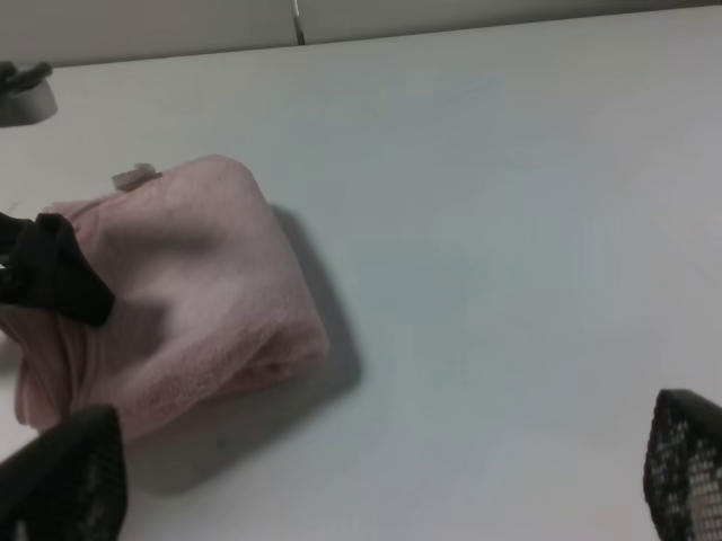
Is it the spot at column 49, row 20 or the spot at column 381, row 424 that's farther from the camera?

the spot at column 49, row 20

Is it the spot at column 297, row 418 or the spot at column 508, row 165 that's farther from the camera?

the spot at column 508, row 165

Is it the spot at column 274, row 100 or the spot at column 403, row 287 that's farther from the camera?

the spot at column 274, row 100

Please tell me the depth of the spot at column 333, row 379 as seen from the camera.

around 17.3 in

Please compute the straight-line distance between the spot at column 403, row 287 and the spot at column 381, row 424.

around 4.1 in

